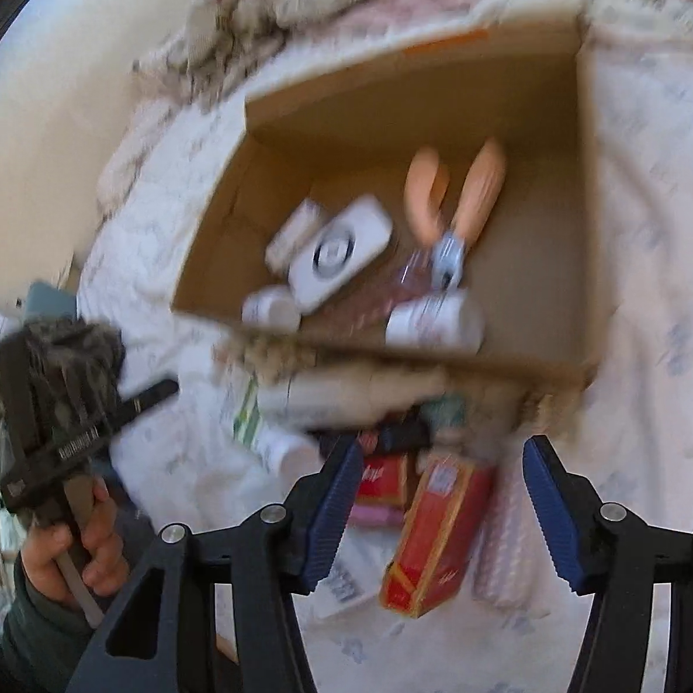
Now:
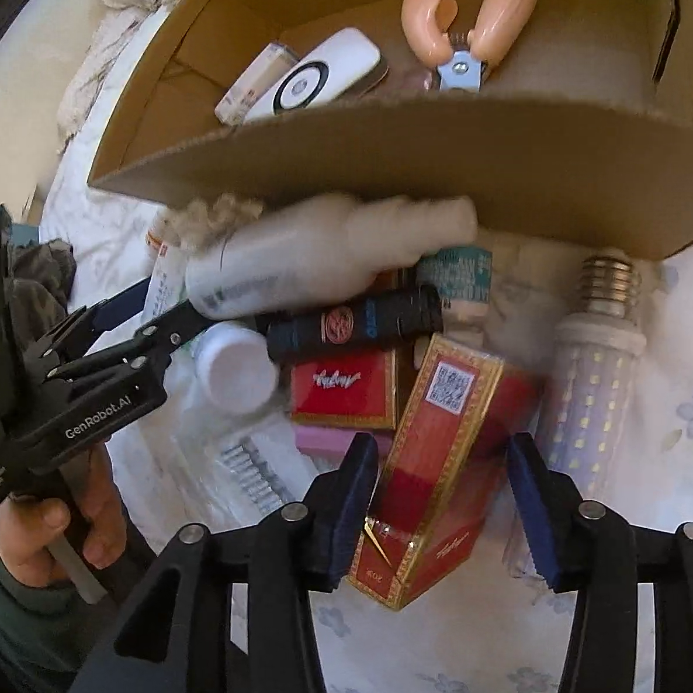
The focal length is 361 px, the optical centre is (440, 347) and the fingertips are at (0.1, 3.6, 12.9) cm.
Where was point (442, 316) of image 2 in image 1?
[434, 438]
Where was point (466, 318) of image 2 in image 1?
[449, 439]
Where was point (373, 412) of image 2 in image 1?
[390, 495]
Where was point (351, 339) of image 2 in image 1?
[376, 450]
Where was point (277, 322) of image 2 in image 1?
[326, 436]
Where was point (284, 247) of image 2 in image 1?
[331, 392]
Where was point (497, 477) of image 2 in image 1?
[473, 539]
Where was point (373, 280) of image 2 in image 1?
[387, 415]
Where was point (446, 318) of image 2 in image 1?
[436, 439]
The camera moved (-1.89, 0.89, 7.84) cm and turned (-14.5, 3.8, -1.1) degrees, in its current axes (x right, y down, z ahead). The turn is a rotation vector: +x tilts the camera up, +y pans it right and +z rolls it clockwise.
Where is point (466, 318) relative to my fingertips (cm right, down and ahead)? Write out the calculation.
Match in image 1: (449, 439)
Lens distortion: small
Corrected for the turn = (449, 439) rotated by (14.5, -3.8, 1.1) degrees = (424, 346)
Disparity in x = 424 - 466 = -42 px
Pixels from centre = 424 - 440 = -16 px
Depth = (focal length · move right - pixels from centre · move ahead) / disparity = (361 · (-1.89) - (-16) · 7.84) / (-42) = (-682.29 - (-125.44)) / (-42) = -556.85 / (-42) = 13.3 cm
Right of the camera = (x - centre x) · depth / focal length = (466 - 440) · 13.3 / 361 = 1.0 cm
Down from the camera = (y - centre y) · depth / focal length = (318 - 347) · 13.3 / 361 = -1.1 cm
From the fingertips = (right, down, depth) - fingertips = (1.0, -1.1, 13.3) - (0.1, 3.6, 12.9) = (0.9, -4.7, 0.4) cm
Between the fingers? no
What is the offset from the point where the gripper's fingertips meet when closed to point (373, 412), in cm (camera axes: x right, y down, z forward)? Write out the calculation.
Match in image 1: (390, 495)
Lens distortion: too large to triangulate
Estimated depth ≈ 13.0 cm
Right of the camera = (x - centre x) · depth / focal length = (373 - 440) · 13.0 / 361 = -2.4 cm
Down from the camera = (y - centre y) · depth / focal length = (412 - 347) · 13.0 / 361 = 2.3 cm
From the fingertips = (right, down, depth) - fingertips = (-2.4, 2.3, 13.0) - (0.1, 3.6, 12.9) = (-2.5, -1.3, 0.1) cm
Between the fingers? maybe
